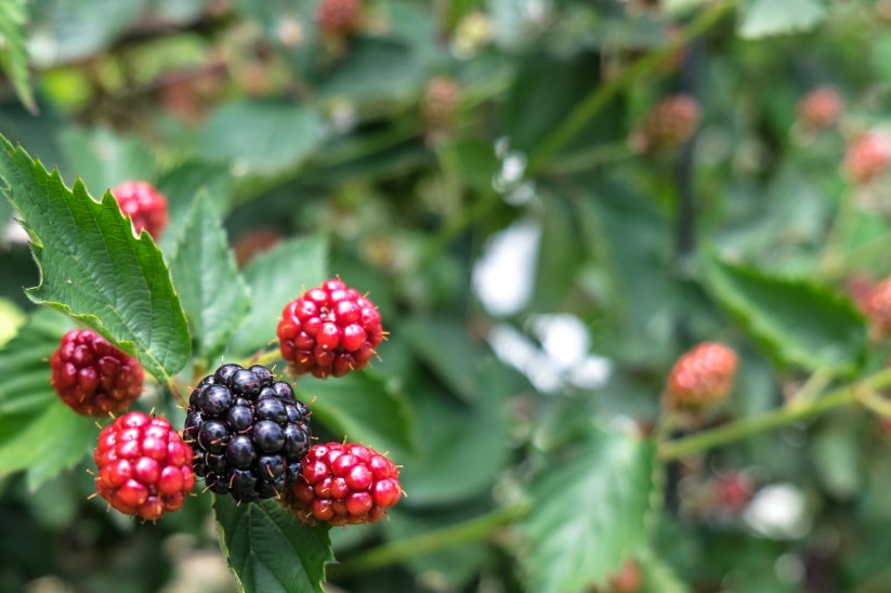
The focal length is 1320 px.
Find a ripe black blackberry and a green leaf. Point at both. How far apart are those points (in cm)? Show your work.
Ripe black blackberry: pixel (246, 433), depth ~ 18.9 cm
Green leaf: pixel (94, 260), depth ~ 19.7 cm
Gap across the image ~ 3.4 cm
Depth gap = 19.7 - 18.9 = 0.8 cm
Straight-line distance = sqrt(gap across the image**2 + depth gap**2) = sqrt(3.4**2 + 0.8**2) = 3.5 cm
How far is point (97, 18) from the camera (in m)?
0.333
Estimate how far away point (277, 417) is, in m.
0.190
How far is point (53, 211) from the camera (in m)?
0.195
